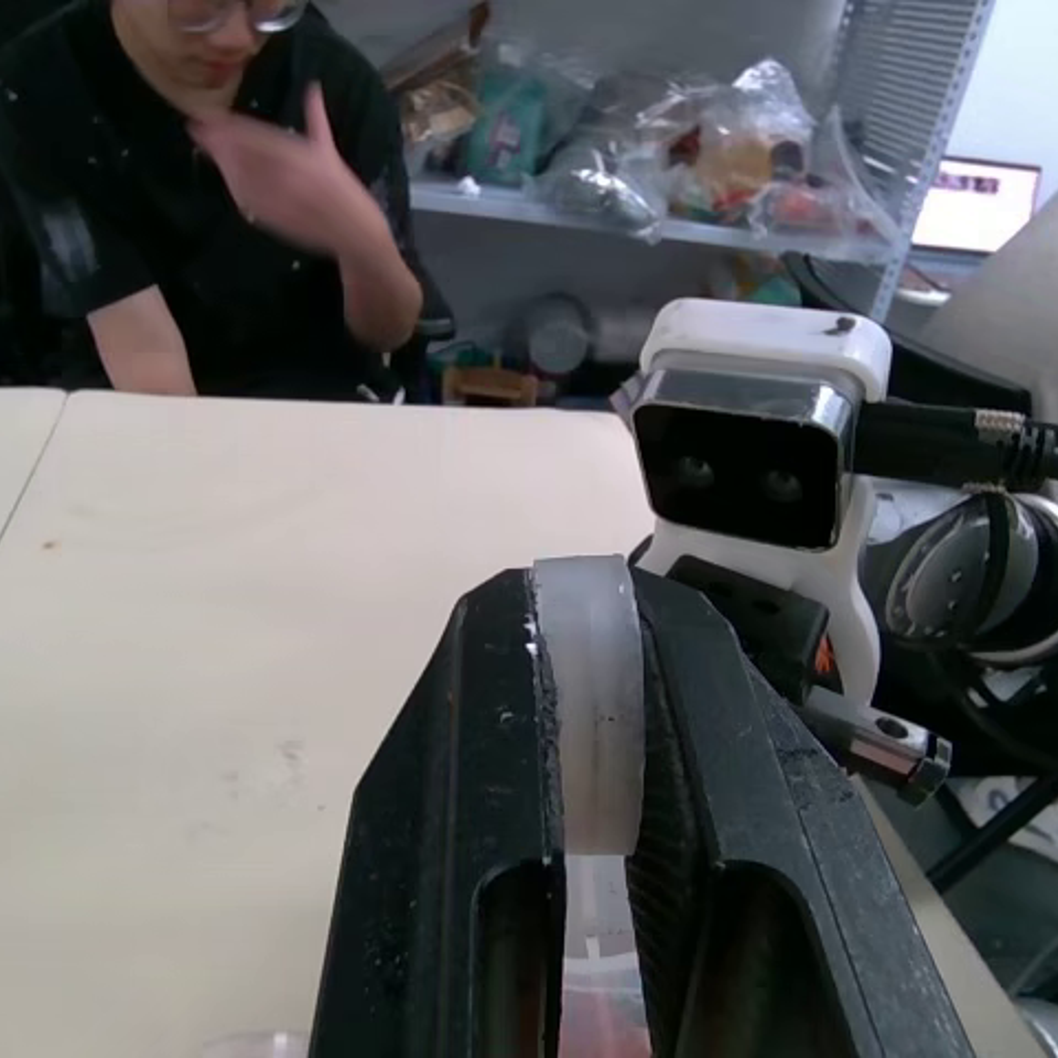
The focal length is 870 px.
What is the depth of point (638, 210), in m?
1.361
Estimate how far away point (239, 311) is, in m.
0.874
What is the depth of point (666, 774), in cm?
7.0
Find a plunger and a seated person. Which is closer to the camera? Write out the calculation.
Plunger: at (589, 706), depth: about 7.8 cm
Seated person: at (201, 199), depth: about 83.4 cm
Depths: 7.8 < 83.4
Closer: plunger
